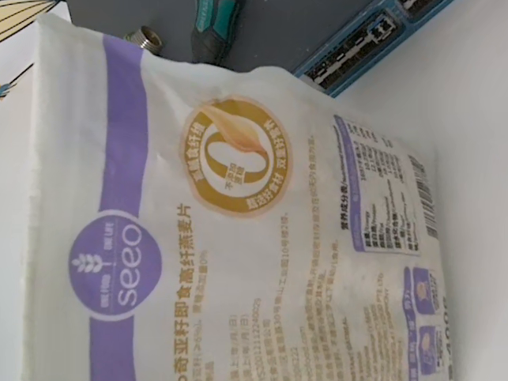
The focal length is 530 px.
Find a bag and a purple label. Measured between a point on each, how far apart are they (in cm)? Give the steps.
Bag: at (239, 361), depth ≈ 18.2 cm
Purple label: at (113, 256), depth ≈ 16.4 cm
Offset in the image plane ≈ 5.2 cm
Depth offset = 18.2 − 16.4 = 1.8 cm
Total distance = √(offset in the image plane² + depth offset²) = √(5.2² + 1.8²) = 5.5 cm
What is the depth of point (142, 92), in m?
0.183
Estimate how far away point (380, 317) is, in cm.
22.0
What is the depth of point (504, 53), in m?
0.293
